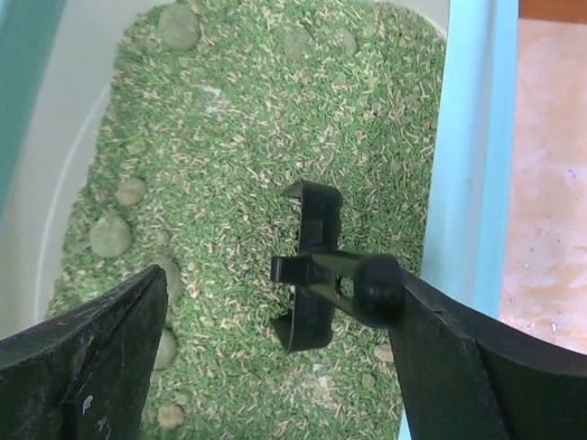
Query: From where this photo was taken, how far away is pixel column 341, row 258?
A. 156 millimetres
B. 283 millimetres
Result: A
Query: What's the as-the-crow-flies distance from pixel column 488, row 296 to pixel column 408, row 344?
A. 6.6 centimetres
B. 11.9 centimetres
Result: B
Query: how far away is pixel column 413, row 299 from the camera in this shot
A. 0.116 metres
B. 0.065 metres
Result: A
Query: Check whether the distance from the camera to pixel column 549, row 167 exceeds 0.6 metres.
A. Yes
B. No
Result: B
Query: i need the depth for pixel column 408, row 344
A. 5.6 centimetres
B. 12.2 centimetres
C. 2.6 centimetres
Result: B
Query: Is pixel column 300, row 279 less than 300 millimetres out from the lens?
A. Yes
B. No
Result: A
